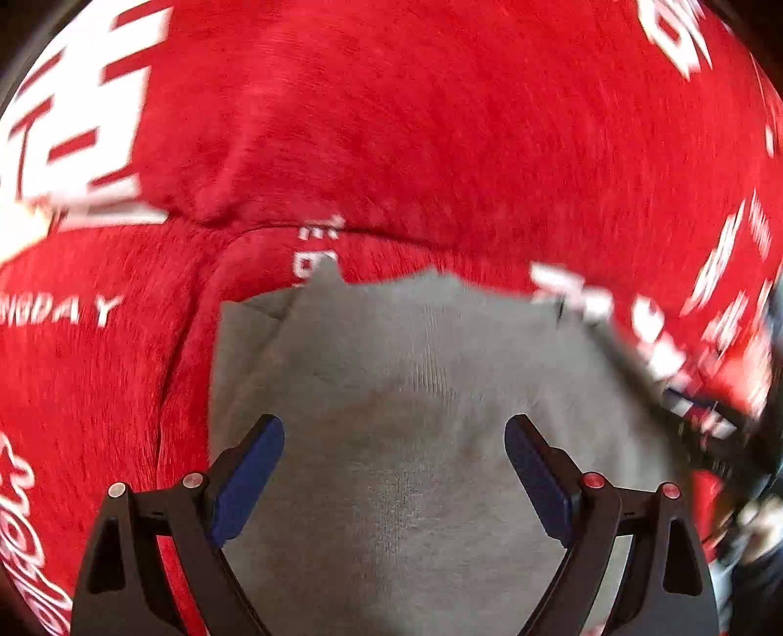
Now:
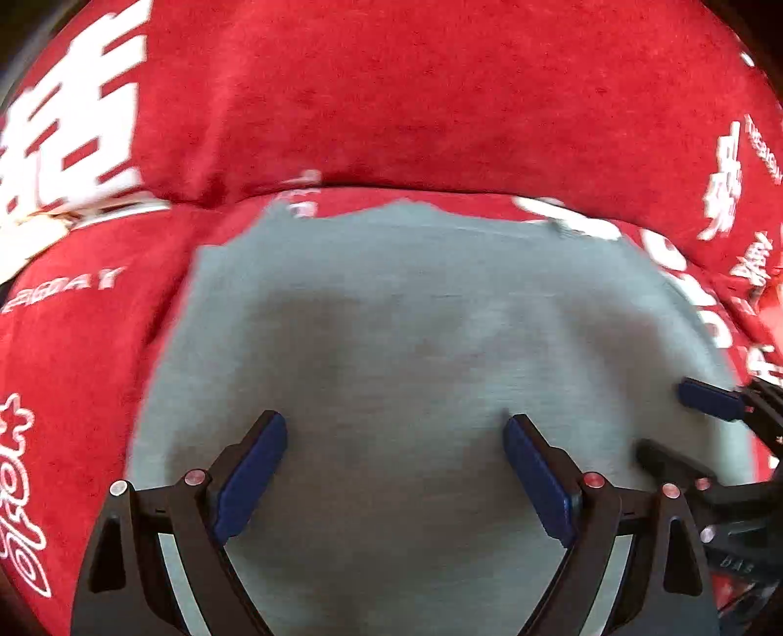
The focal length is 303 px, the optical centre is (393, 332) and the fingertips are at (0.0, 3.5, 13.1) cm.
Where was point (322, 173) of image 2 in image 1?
[349, 222]
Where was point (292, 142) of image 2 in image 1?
[326, 186]
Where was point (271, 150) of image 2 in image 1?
[300, 190]
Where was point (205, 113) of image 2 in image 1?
[228, 133]
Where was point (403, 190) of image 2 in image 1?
[427, 247]
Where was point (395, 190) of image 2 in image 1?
[419, 246]
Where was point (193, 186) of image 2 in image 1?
[201, 209]
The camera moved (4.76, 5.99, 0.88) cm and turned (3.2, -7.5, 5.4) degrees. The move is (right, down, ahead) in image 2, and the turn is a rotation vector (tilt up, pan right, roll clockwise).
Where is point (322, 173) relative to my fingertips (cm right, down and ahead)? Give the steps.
In image 1: (349, 222)
Lens distortion: too large to triangulate
Estimated depth ≈ 21.8 cm
Right of the camera ≈ -5.8 cm
Down from the camera ≈ -12.9 cm
From the fingertips = (right, down, depth) - fingertips = (-5.8, -12.9, 21.8) - (0.0, 3.5, 13.1) = (-5.8, -16.4, 8.7) cm
Would the fingertips close on that exact spot? no
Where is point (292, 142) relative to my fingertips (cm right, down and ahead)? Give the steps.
In image 1: (326, 186)
Lens distortion: too large to triangulate
Estimated depth ≈ 19.1 cm
Right of the camera ≈ -7.8 cm
Down from the camera ≈ -14.7 cm
From the fingertips = (right, down, depth) - fingertips = (-7.8, -14.7, 19.1) - (0.0, 3.5, 13.1) = (-7.8, -18.2, 6.0) cm
Would the fingertips close on that exact spot? no
